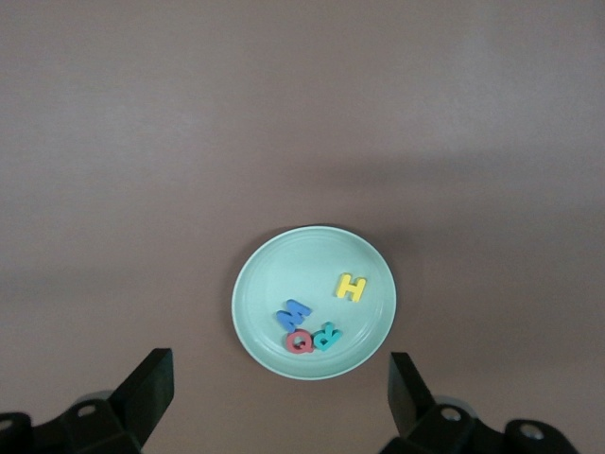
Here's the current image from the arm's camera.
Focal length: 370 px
The distance from the camera to the spot at (113,138) is 403 millimeters.
Measured from the camera, the spot at (328,195) is 444 millimeters away.
A straight line from the spot at (30,407) to the spot at (113,138) would be 355 millimeters long.
The distance from the camera to the spot at (210,285) comes out to 452 millimeters.
Between the spot at (58,138) and the spot at (30,407), the one more in the foreground is the spot at (58,138).
The spot at (26,206) appears at a camera distance of 408 millimeters.
The segment joining the spot at (313,89) and the spot at (210,285) has a length of 263 millimeters.
